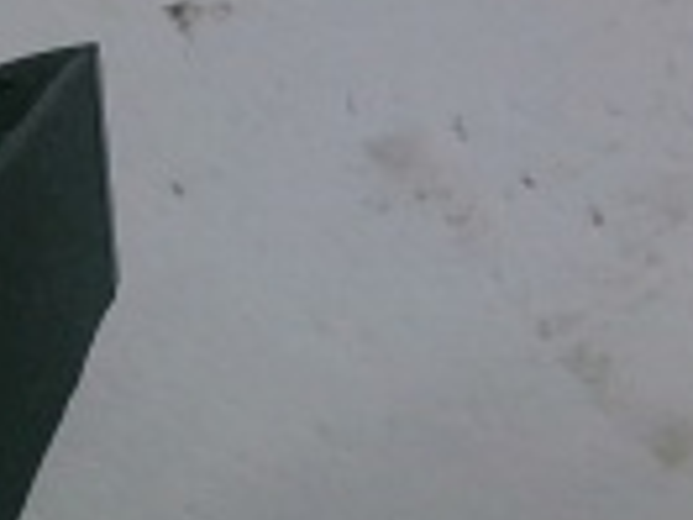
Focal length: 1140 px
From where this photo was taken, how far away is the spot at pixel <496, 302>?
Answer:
The spot at pixel <496, 302> sits about 191 mm away.
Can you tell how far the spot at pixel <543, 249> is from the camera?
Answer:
It's about 199 mm away.
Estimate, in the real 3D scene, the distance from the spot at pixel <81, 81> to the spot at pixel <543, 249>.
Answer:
Approximately 117 mm.
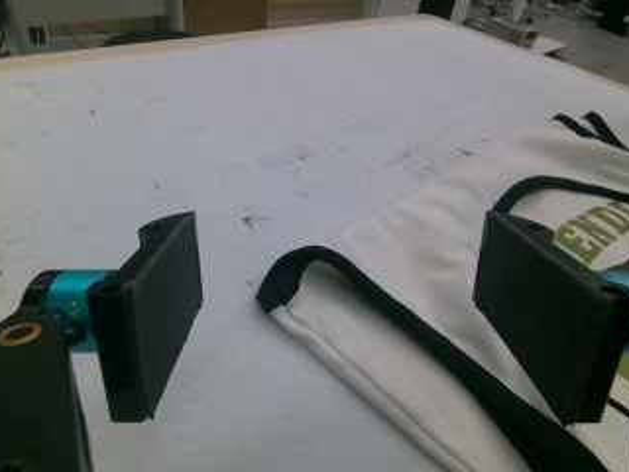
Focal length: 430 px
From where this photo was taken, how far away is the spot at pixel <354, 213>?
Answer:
The spot at pixel <354, 213> sits about 243 mm away.
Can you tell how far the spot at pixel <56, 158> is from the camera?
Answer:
It's about 240 mm away.
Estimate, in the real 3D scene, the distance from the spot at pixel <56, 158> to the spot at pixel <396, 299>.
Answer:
Approximately 206 mm.
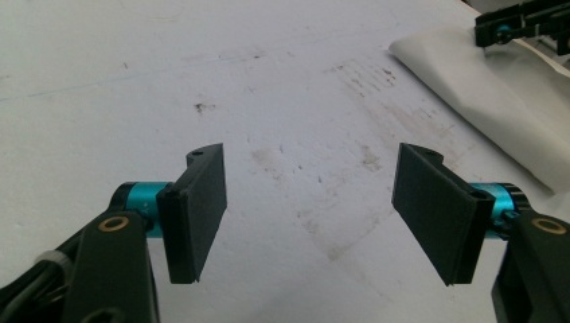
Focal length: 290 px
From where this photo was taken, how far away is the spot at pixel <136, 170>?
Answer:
The spot at pixel <136, 170> sits about 147 mm away.
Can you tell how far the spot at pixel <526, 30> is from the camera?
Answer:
It's about 285 mm away.
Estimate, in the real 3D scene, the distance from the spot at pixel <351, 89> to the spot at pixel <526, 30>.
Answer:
Approximately 200 mm.
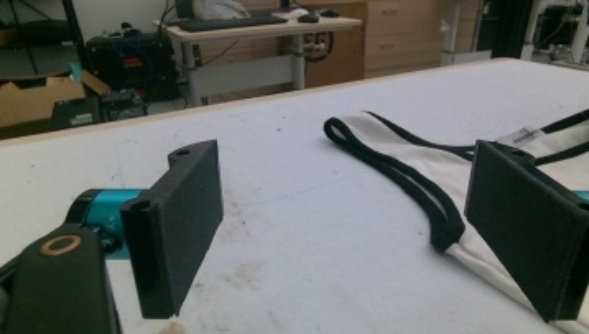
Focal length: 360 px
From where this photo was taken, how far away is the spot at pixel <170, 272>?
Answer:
The spot at pixel <170, 272> sits about 74 mm away.
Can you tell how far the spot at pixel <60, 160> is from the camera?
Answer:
It's about 310 mm away.
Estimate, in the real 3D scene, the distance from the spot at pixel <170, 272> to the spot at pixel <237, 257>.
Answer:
Approximately 125 mm.
